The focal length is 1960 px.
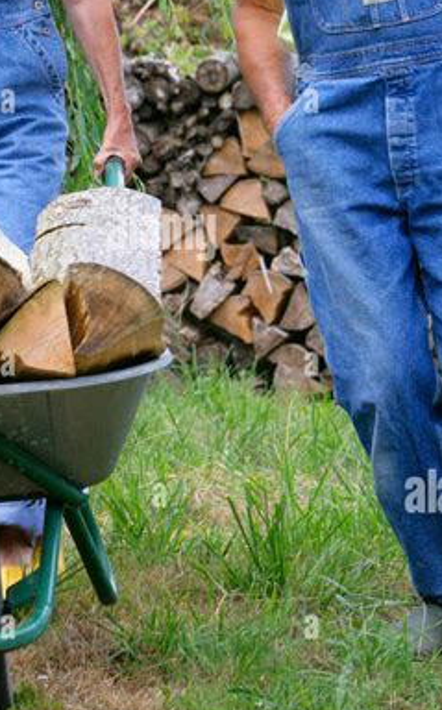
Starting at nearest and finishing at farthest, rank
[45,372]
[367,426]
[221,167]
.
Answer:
[45,372] → [367,426] → [221,167]

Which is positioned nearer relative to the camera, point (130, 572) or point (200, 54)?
point (130, 572)

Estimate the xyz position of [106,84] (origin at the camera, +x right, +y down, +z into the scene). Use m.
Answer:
(-0.22, -0.53, 3.79)

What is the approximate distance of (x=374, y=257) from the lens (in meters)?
3.50

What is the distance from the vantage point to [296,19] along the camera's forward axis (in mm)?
3484

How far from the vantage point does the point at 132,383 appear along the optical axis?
314cm

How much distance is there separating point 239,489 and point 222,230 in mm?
1716

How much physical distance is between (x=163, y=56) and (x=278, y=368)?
58.9 inches

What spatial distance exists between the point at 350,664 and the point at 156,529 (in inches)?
30.5

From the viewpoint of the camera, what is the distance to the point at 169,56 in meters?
6.91

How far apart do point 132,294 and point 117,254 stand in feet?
0.77

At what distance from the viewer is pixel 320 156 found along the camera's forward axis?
137 inches

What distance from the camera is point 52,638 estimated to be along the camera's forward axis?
12.4ft

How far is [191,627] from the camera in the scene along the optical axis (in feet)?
12.3

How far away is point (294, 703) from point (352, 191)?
0.90 metres

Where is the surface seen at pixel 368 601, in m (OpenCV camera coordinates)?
(0.30, 0.50, 3.99)

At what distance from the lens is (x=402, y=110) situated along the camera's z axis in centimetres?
340

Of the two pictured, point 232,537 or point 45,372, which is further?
point 232,537

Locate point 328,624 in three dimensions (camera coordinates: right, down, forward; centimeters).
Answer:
(21, 53, 387)

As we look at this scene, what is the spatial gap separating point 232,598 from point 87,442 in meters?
0.96

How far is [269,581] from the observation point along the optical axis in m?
4.05

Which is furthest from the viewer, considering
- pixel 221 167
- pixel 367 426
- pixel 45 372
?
pixel 221 167
